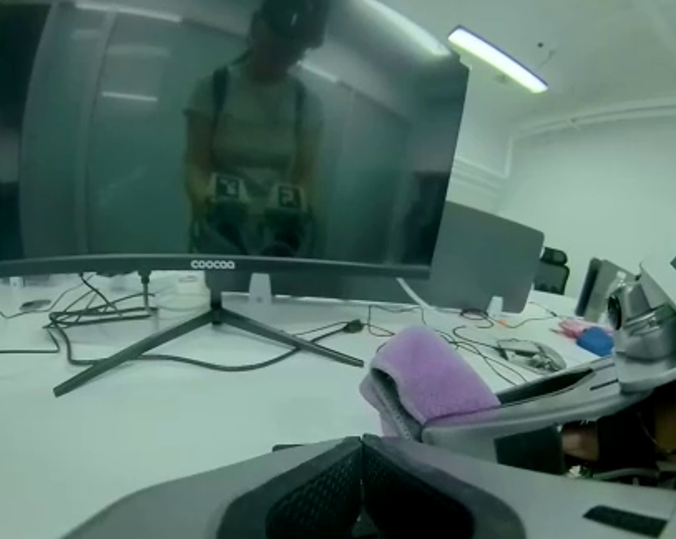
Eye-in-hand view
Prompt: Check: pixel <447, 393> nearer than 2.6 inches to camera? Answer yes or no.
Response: no

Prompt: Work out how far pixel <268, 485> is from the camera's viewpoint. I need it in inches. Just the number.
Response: 2.2

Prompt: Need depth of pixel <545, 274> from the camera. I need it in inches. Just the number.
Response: 85.6

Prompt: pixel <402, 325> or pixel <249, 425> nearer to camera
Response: pixel <249, 425>

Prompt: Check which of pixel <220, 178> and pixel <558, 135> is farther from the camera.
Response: pixel <558, 135>

